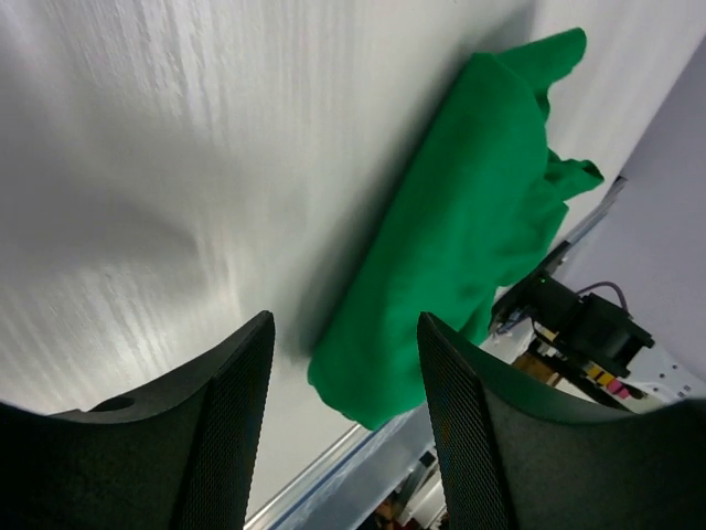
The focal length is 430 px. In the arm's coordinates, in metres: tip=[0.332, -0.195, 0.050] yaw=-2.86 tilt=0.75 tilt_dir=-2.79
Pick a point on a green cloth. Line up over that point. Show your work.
Green cloth: at (477, 212)
Where the gripper would land: (272, 256)
Error right in the picture ~ 0.086 m
Error up in the picture ~ -0.003 m
Picture right, in the arm's axes = (cos(yaw), sin(yaw)) = (cos(-2.86), sin(-2.86)) = (-0.961, -0.278)
Picture up, in the arm's axes = (-sin(yaw), cos(yaw)) = (0.278, -0.961)
Move = error right * picture right + error up * picture up = 0.086 * (-0.961, -0.278) + (-0.003) * (0.278, -0.961) = (-0.083, -0.021) m
Target = tip + move = (0.332, -0.195) + (-0.083, -0.021) = (0.249, -0.216) m
Length of the move = sqrt((-0.083)**2 + (-0.021)**2) = 0.086 m
Lined up to begin with (within 0.02 m)? 0.086 >= 0.02, so no
